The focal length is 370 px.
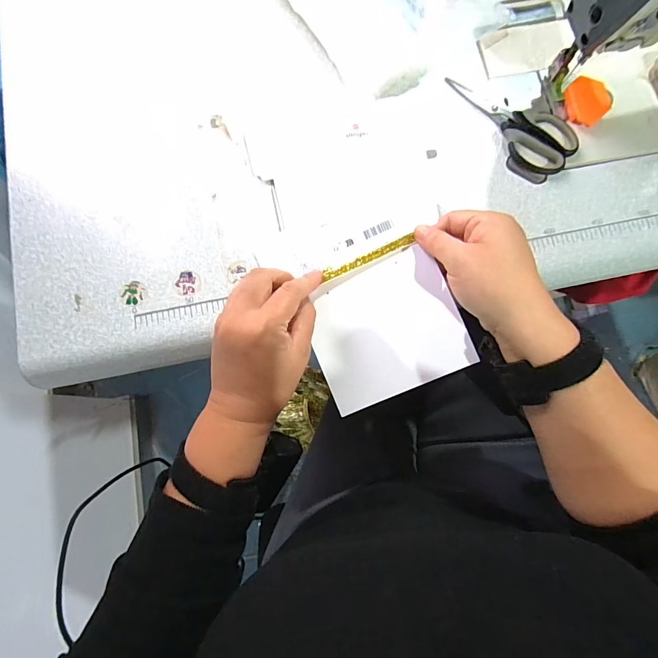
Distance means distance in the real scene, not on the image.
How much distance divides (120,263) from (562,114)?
47.3 centimetres

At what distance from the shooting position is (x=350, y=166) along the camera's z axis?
356mm

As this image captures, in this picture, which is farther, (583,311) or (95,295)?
(583,311)

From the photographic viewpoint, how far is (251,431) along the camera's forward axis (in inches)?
11.01

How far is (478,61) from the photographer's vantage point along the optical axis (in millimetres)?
397

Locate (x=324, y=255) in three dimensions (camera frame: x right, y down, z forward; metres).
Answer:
(-0.004, -0.067, 0.335)

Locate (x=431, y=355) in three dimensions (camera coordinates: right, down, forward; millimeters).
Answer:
(89, 24, 321)

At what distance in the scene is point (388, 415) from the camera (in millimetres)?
467

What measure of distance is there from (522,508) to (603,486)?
12.3 centimetres

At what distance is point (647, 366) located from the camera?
1036mm

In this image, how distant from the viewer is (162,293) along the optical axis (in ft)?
1.10

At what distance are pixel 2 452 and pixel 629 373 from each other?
145.8 centimetres

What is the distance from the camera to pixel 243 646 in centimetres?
20.4

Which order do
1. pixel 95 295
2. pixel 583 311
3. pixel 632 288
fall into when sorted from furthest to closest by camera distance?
pixel 583 311 → pixel 632 288 → pixel 95 295

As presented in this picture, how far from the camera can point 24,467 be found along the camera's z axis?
1.886 ft

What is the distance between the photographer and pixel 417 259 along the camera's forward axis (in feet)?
1.06

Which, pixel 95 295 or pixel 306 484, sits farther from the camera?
pixel 306 484

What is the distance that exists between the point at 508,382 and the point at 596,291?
0.43m

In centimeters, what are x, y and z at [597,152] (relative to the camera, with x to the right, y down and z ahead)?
(27.6, -18.2, 37.8)

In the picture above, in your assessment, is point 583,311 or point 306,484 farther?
point 583,311

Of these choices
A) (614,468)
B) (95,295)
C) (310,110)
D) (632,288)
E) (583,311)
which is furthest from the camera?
(583,311)

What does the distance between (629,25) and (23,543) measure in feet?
3.11

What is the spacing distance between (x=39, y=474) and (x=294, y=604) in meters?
0.59
